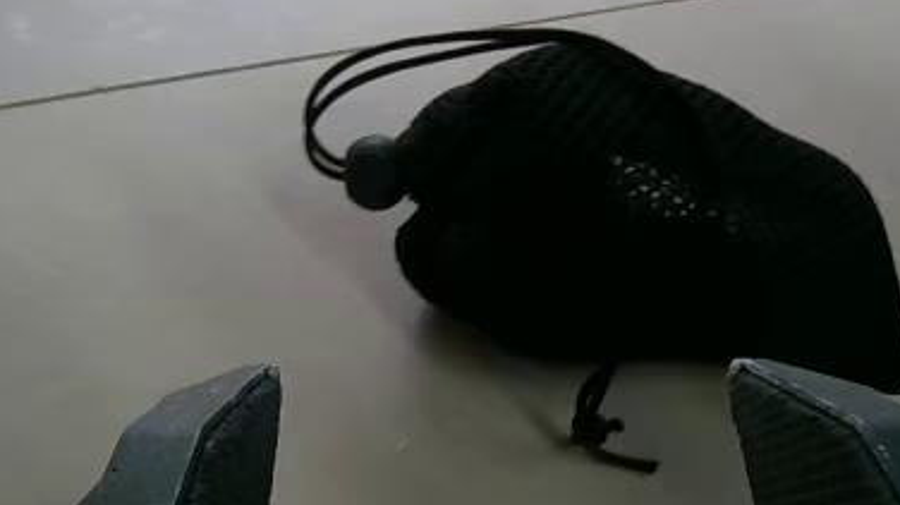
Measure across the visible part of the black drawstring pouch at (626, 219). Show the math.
True span ≈ 7.5 cm
Edge pixels: (506, 346), (736, 105)
Span in the image = √((736 − 506)² + (346 − 105)²) = 333 px
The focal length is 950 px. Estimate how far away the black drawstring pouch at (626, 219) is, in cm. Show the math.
Distance = focal length × true span / span in the image = 950 × 7.5 / 333 = 21.4 cm
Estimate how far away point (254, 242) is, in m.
0.22
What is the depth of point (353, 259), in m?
0.22
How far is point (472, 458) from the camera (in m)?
0.19
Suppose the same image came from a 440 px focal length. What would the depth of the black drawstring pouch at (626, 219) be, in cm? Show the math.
Distance = focal length × true span / span in the image = 440 × 7.5 / 333 = 9.9 cm
